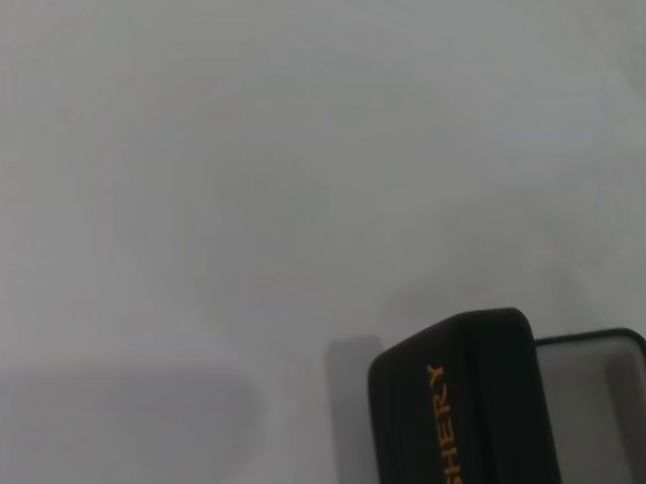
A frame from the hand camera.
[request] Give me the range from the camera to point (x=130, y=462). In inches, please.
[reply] In camera coordinates, point (x=130, y=462) has a depth of 14.2 in.
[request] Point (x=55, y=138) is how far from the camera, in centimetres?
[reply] Point (x=55, y=138) has a depth from the camera of 39.7 cm.
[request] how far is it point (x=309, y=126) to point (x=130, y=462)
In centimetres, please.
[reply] Going straight from point (x=309, y=126) to point (x=130, y=462) covers 17.4 cm.
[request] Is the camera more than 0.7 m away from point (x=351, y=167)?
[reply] no
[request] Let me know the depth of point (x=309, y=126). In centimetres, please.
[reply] From the viewpoint of this photo, point (x=309, y=126) is 40.4 cm away.
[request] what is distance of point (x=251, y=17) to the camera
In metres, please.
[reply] The camera sees point (x=251, y=17) at a depth of 0.417 m.
